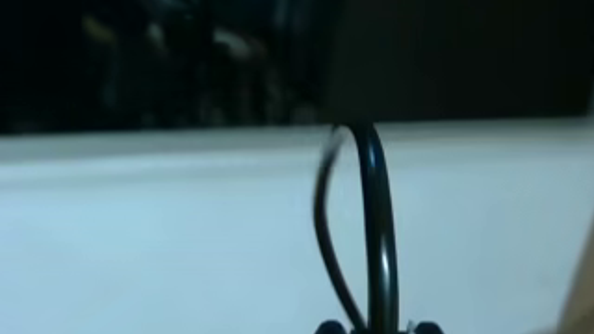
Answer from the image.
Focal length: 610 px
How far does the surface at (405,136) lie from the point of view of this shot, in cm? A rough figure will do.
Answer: Somewhere near 73 centimeters.
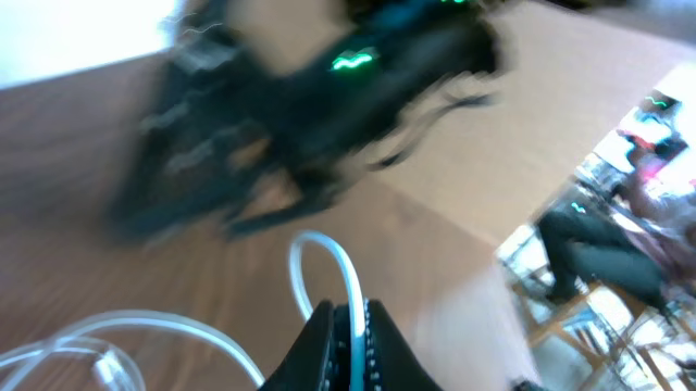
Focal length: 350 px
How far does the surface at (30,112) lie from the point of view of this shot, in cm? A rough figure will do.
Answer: Somewhere near 39 centimeters.
